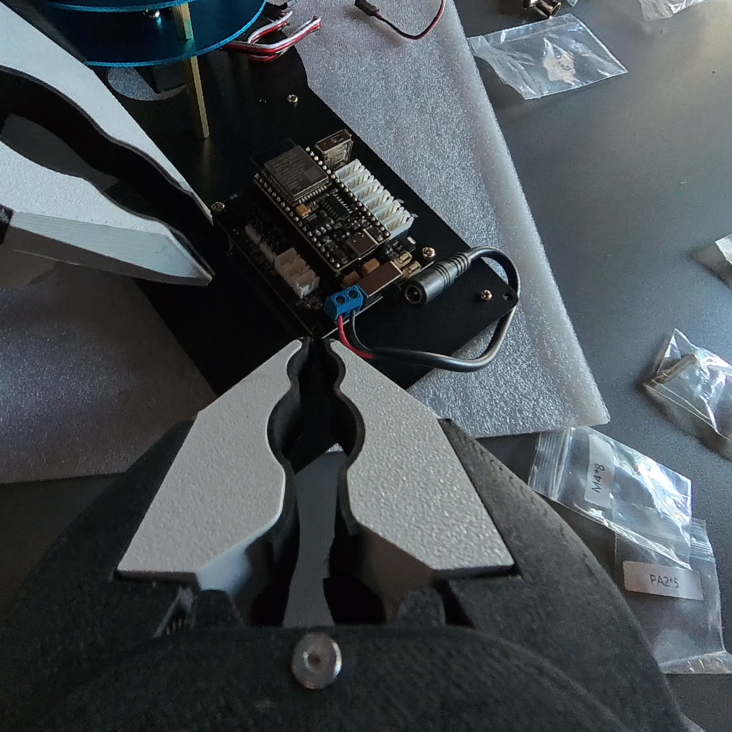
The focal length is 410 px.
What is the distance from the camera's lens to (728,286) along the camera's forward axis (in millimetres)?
233

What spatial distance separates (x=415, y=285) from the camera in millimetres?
155

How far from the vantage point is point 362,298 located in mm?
141

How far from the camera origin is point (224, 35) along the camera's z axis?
0.512 feet

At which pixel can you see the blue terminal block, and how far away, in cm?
(346, 299), 13.8 cm

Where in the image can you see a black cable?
(442,359)

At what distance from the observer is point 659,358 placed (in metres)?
0.21

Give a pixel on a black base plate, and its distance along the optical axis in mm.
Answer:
(457,327), 176 mm

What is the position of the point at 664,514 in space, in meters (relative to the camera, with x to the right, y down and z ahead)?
(0.112, 0.057, 0.169)

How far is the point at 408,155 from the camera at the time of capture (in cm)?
22.0

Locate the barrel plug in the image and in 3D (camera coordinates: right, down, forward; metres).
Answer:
[447, 270], at (0.030, -0.037, 0.165)

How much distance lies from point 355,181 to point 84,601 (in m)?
0.15

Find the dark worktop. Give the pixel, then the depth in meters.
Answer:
[625, 185], 0.249 meters

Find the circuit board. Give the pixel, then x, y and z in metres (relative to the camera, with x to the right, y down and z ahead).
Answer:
(331, 238), at (-0.014, -0.045, 0.145)

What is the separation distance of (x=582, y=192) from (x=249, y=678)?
26.8cm

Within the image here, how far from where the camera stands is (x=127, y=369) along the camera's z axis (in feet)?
0.49

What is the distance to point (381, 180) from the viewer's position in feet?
0.66

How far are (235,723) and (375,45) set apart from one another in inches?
12.25

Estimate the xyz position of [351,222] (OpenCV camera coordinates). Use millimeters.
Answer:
(-7, -51, 148)
